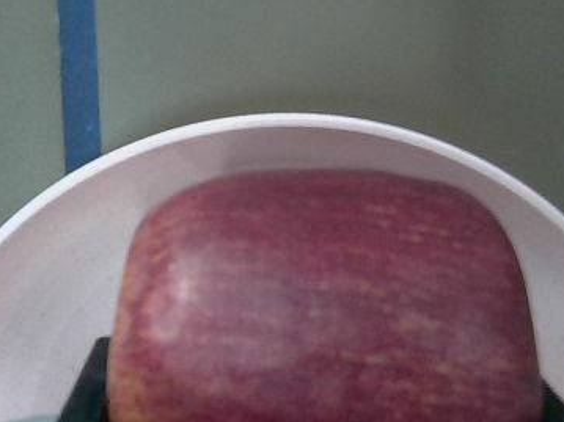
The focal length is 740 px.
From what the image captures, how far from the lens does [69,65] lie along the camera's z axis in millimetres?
193

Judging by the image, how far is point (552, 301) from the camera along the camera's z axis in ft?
0.625

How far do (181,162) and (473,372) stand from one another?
3.61 inches

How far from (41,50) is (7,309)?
0.069 meters

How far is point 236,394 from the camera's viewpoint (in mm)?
106

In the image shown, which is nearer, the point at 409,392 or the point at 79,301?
the point at 409,392

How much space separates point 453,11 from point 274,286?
0.372 feet

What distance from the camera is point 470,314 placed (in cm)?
11.2

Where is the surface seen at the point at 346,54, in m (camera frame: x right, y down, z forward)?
(0.017, -0.042, 0.195)

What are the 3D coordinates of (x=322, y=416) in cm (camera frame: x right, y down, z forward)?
(0.6, 2.9, 10.6)

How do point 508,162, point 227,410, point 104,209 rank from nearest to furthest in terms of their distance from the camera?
point 227,410 < point 104,209 < point 508,162

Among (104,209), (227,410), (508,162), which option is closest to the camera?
(227,410)

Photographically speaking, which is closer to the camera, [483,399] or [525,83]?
[483,399]

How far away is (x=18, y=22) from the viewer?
190 millimetres

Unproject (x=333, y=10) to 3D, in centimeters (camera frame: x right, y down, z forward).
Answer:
(1.4, -5.3, 19.3)

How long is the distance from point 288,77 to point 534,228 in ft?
0.239

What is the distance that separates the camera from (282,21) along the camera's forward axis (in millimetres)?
193

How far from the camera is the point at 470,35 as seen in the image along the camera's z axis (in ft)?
0.641

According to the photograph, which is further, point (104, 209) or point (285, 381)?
point (104, 209)

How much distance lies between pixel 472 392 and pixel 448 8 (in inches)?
4.60

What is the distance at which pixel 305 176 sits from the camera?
0.133 metres

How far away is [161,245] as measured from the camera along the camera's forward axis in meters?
0.120

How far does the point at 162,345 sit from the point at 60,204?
7.6 centimetres
